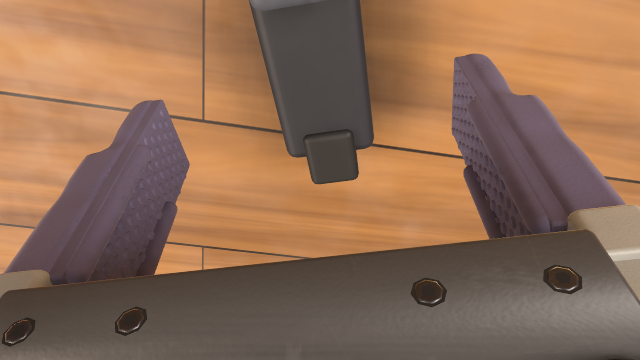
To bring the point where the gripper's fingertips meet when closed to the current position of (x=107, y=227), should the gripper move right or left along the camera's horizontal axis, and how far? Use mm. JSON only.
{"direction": "left", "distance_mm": 46}

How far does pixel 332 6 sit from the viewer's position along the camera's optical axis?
198 millimetres

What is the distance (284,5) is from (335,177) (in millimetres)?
109

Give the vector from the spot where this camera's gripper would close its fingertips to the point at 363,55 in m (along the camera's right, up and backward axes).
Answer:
(0.024, 0.038, -0.063)

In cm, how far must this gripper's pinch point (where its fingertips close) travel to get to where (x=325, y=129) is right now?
8.6

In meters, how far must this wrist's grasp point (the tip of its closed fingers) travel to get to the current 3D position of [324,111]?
0.080

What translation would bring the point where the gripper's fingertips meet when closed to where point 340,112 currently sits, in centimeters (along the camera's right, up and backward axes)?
(1.4, 1.3, -8.0)

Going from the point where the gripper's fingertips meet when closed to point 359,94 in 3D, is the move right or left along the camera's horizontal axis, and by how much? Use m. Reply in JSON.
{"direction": "right", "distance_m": 0.023}

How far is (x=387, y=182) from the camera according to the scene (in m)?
0.319

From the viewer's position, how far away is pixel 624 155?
304mm

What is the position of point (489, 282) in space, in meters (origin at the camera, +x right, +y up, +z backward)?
(0.023, -0.014, -0.061)

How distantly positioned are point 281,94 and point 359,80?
4.0 cm

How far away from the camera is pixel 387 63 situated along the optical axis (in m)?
0.262

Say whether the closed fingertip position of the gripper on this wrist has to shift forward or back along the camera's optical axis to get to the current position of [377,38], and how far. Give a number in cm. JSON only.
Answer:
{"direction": "forward", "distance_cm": 10.1}

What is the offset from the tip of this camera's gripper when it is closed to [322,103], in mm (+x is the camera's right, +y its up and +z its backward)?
(4, 17, -76)

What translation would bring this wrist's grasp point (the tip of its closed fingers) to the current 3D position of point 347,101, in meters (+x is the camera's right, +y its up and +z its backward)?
(0.017, 0.018, -0.075)

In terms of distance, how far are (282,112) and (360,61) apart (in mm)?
48

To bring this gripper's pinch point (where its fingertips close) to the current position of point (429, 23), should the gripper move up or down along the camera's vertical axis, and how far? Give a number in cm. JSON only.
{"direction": "up", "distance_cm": 6.5}

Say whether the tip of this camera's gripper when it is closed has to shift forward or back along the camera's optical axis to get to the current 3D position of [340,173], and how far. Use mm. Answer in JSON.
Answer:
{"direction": "forward", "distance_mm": 100}

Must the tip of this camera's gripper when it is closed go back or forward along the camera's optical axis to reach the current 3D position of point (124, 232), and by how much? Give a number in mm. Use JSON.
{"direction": "back", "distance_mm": 38}
